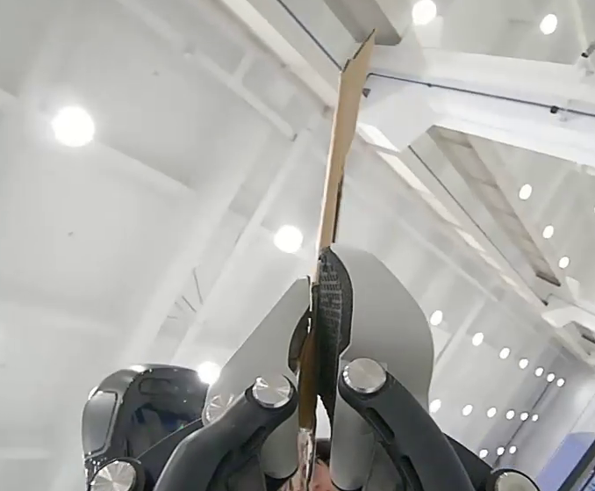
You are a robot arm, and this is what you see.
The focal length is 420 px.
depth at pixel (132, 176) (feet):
20.8
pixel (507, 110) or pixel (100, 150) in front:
pixel (507, 110)
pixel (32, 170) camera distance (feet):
18.9
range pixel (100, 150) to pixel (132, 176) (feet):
1.7
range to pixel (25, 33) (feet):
17.2
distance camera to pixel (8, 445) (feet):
21.9
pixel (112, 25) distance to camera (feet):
18.4
